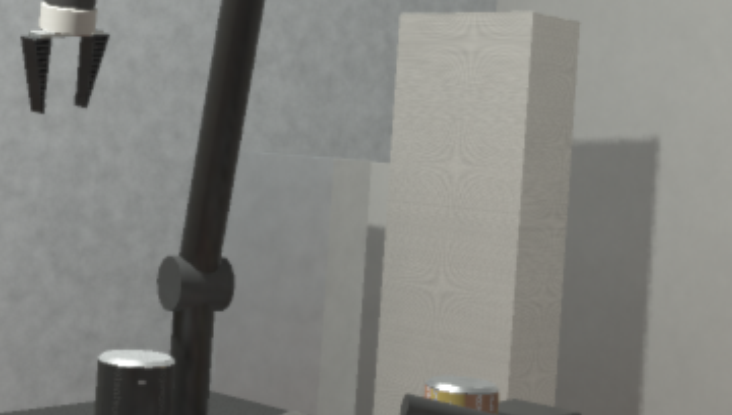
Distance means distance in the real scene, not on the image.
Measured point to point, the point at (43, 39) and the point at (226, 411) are 0.5 meters apart.
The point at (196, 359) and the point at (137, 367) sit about 0.1 meters from each other.
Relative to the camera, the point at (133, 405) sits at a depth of 1.3 meters.
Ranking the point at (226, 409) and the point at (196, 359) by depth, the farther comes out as the point at (226, 409).
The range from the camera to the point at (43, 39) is 1.6 meters.
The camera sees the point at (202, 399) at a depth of 1.4 meters.
